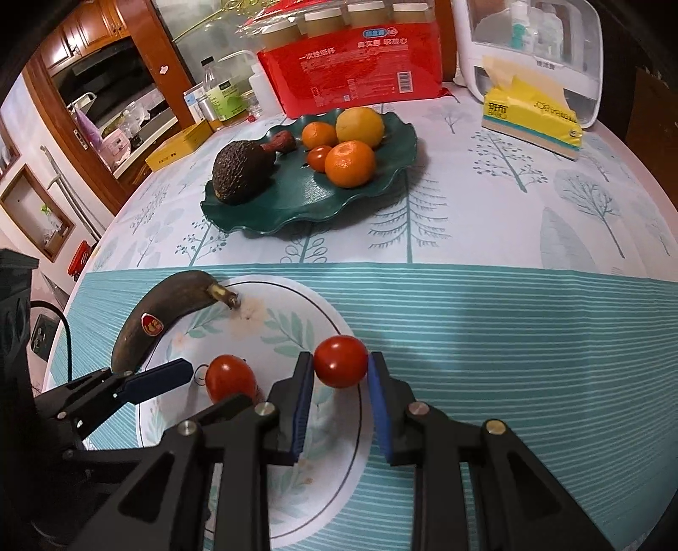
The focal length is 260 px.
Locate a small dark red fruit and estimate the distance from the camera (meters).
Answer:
(281, 141), 0.277 meters

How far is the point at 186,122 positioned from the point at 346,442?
862mm

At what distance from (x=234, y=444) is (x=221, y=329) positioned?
135 mm

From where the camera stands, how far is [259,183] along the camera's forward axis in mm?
246

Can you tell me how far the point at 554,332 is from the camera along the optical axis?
0.390 feet

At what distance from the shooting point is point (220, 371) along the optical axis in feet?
0.432

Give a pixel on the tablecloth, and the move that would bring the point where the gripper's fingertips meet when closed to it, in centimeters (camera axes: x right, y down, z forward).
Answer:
(529,321), offset (11.6, -1.8, -0.1)

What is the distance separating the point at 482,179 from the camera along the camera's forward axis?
198 millimetres

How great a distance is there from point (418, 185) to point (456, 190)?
0.115 ft

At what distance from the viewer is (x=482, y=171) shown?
20.5 cm

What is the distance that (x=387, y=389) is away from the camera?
0.090m

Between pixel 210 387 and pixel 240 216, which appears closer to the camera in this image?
pixel 210 387

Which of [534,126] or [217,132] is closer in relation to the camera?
[534,126]

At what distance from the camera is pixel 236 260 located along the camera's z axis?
0.215 meters

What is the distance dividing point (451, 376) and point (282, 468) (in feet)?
0.354

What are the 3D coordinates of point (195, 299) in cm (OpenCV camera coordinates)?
(-11.5, 0.6, 18.4)

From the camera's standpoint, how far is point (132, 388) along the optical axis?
0.114m

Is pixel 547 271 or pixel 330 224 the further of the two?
pixel 330 224

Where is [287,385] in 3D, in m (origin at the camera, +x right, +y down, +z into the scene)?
(-0.020, 0.036, 0.092)
